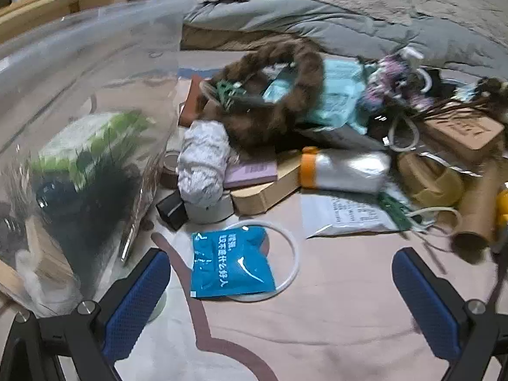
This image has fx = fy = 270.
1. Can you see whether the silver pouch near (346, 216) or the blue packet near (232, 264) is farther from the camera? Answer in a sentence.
Of the silver pouch near (346, 216) and the blue packet near (232, 264), the one farther from the camera is the silver pouch.
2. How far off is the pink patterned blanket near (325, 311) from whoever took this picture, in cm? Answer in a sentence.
Looking through the camera, the pink patterned blanket near (325, 311) is about 17.4 cm away.
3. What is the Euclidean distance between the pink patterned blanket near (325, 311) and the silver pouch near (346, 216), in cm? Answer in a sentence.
The vector from the pink patterned blanket near (325, 311) to the silver pouch near (346, 216) has a length of 9.4 cm.
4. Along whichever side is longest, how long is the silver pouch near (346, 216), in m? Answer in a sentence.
At full length, the silver pouch near (346, 216) measures close to 0.077 m.
